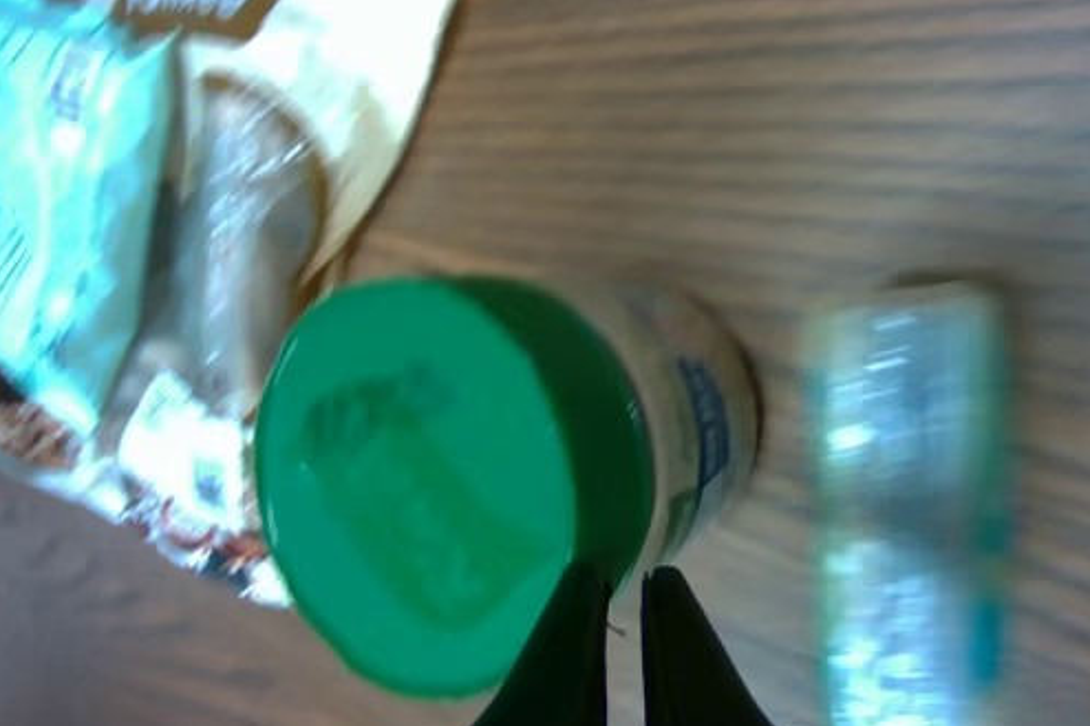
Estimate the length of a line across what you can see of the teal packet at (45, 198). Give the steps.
Physical size ≈ 12.5 cm
Opposite edges: (16, 384), (77, 5)
Size in the image = √((77 − 16)² + (384 − 5)²) = 384 px
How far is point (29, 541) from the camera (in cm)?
32.7
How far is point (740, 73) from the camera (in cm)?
16.9
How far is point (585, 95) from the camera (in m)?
0.187
